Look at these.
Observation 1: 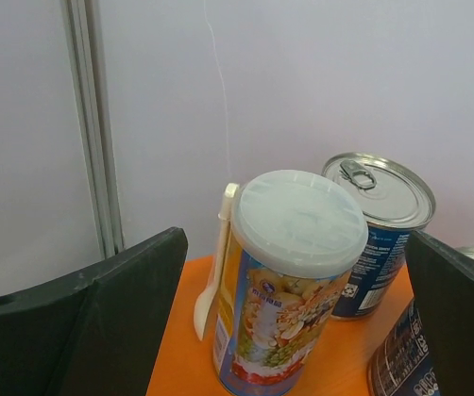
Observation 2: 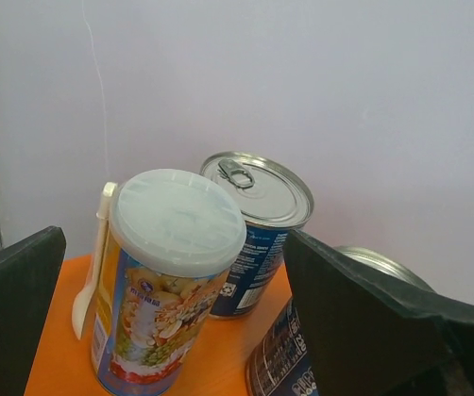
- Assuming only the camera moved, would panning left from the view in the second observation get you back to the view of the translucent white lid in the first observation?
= yes
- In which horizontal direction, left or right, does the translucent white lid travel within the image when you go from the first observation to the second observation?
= left
